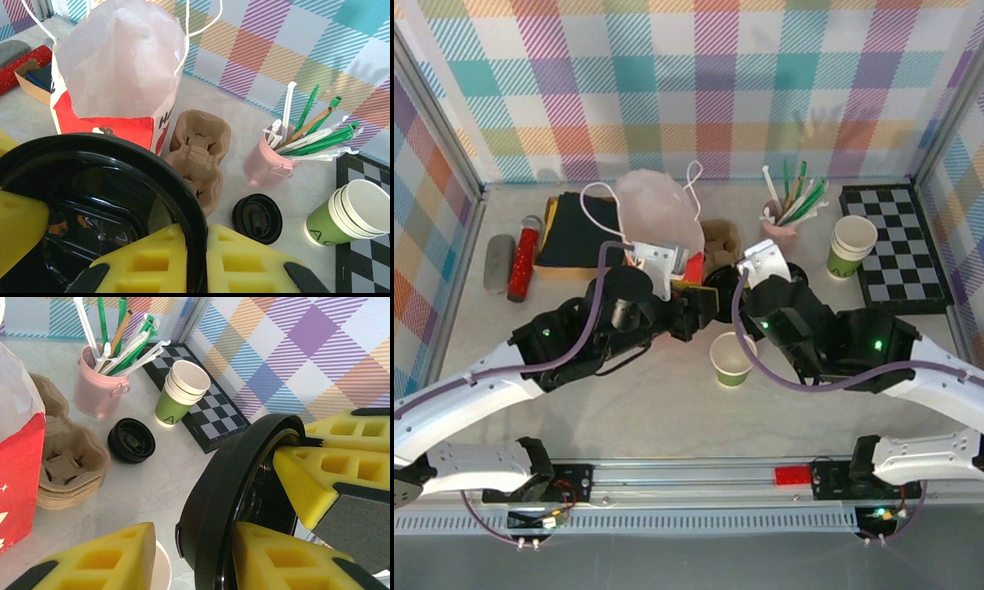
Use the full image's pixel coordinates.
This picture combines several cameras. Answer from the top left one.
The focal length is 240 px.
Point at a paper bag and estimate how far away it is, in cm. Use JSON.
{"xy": [116, 68], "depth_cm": 43.6}
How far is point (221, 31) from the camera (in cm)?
60.3
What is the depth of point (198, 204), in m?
0.079
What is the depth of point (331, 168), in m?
0.601
